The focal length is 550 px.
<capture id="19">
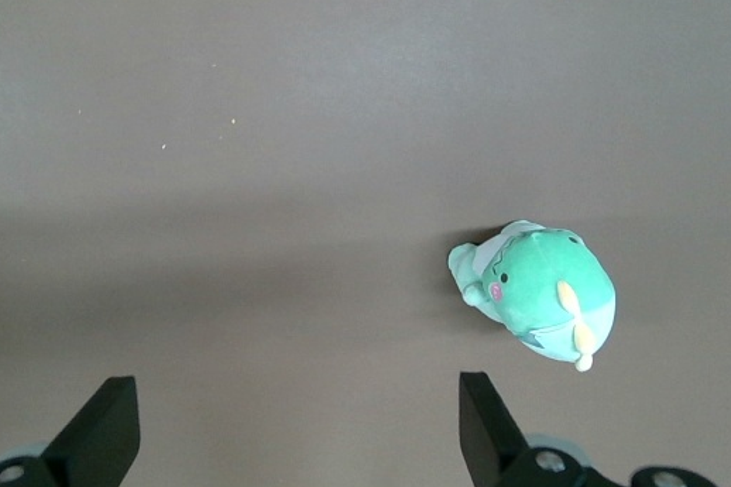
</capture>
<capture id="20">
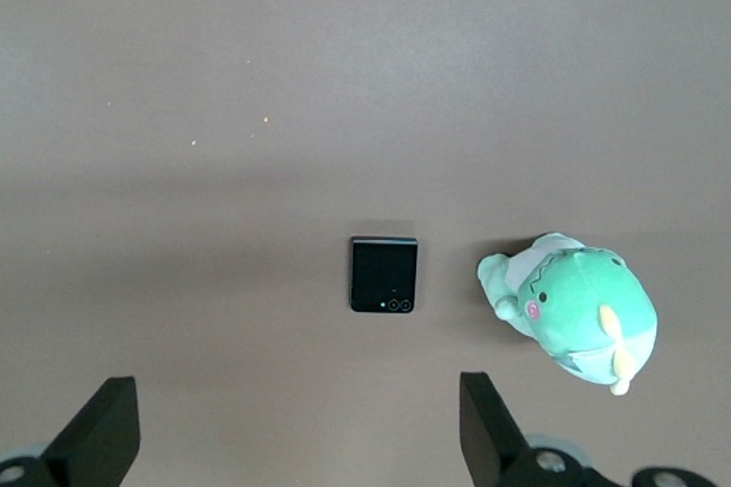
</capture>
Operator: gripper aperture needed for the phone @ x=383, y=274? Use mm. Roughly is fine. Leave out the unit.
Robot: 70
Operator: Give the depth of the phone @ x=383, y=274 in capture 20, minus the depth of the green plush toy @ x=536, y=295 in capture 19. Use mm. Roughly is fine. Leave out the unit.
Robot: 156
